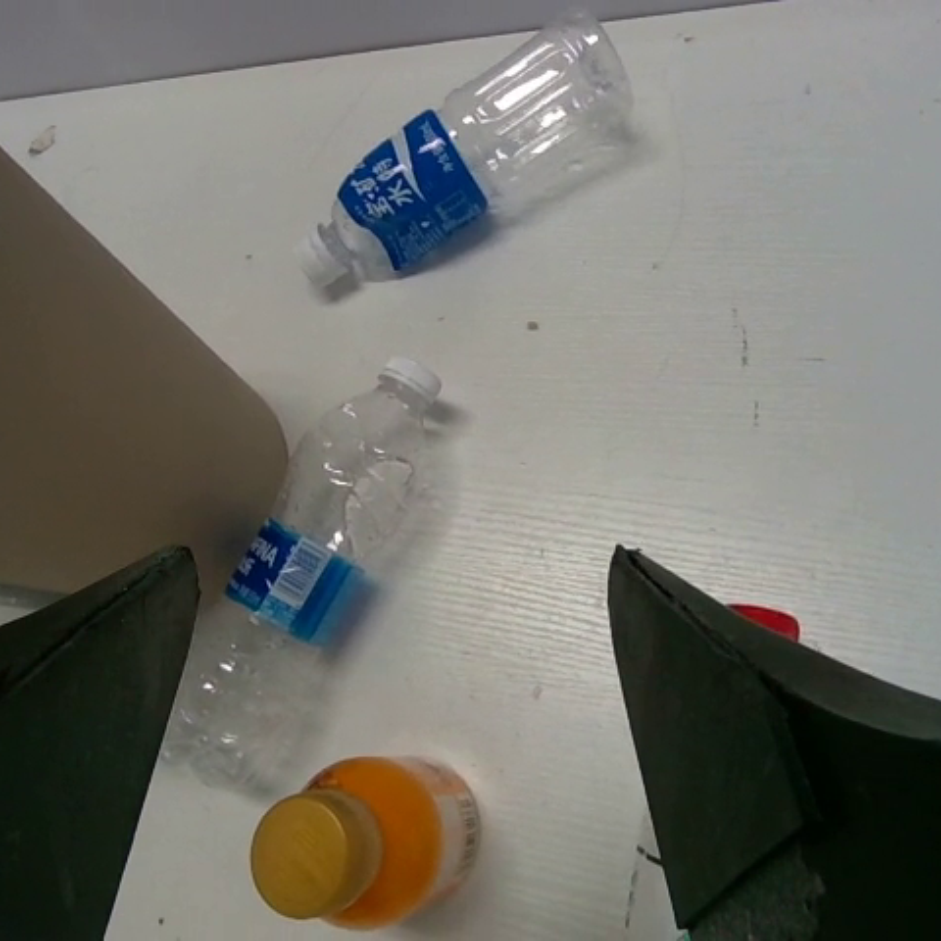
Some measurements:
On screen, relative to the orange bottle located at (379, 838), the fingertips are higher.
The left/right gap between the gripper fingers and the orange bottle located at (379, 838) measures 1.3 centimetres left.
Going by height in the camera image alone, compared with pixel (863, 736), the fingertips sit higher.
